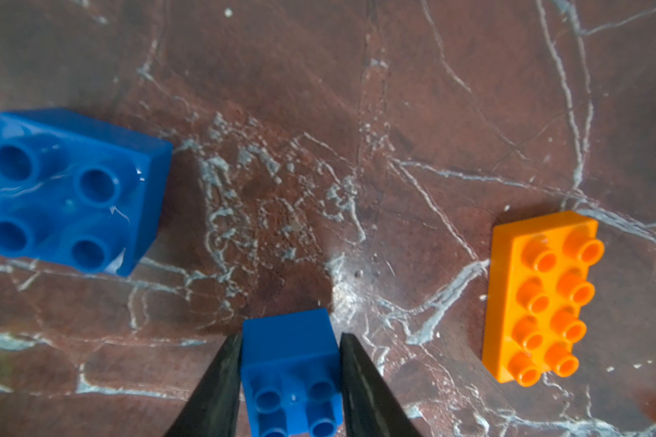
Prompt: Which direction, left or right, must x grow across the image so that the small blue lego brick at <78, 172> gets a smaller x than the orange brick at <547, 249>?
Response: right

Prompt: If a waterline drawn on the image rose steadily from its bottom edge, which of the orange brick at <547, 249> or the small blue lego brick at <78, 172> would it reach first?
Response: the orange brick

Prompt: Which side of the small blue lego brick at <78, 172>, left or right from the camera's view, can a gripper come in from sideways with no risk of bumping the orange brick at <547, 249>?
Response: left

